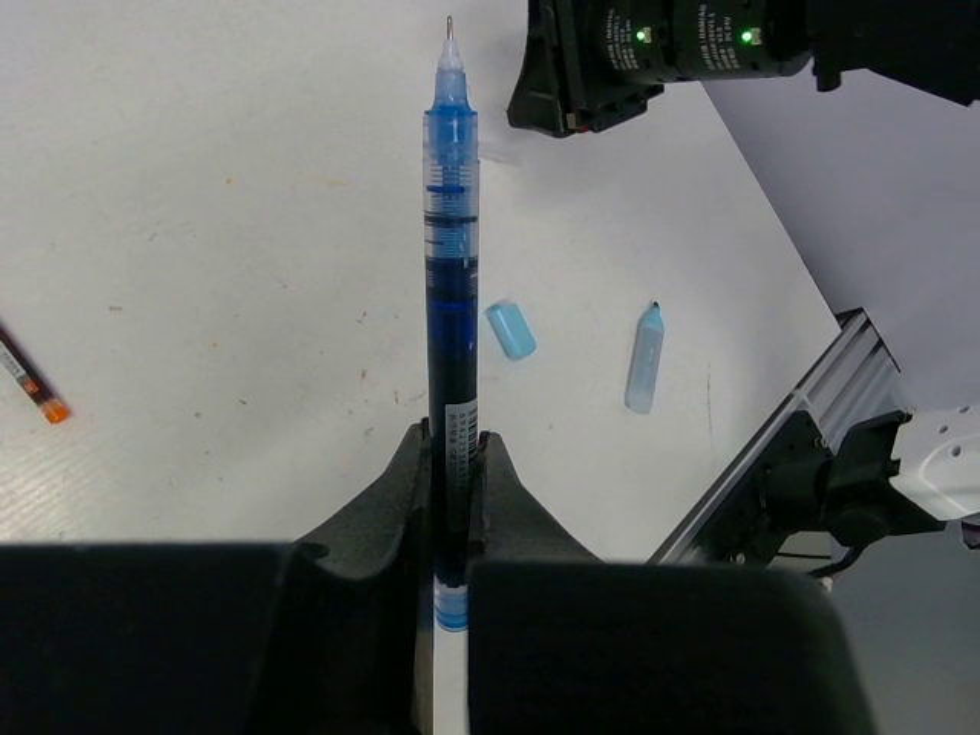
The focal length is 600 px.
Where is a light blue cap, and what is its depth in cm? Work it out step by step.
Location: (506, 317)
Edges: (497, 304), (526, 356)
Size in pixels = sqrt((526 - 497)^2 + (356 - 304)^2) = 60 px
Actual size: about 4.5 cm
Distance = focal length * actual size / size in pixels = 600 * 4.5 / 60 = 45.0 cm
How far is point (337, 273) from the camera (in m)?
0.41
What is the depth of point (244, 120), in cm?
39.6
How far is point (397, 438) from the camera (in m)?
0.40
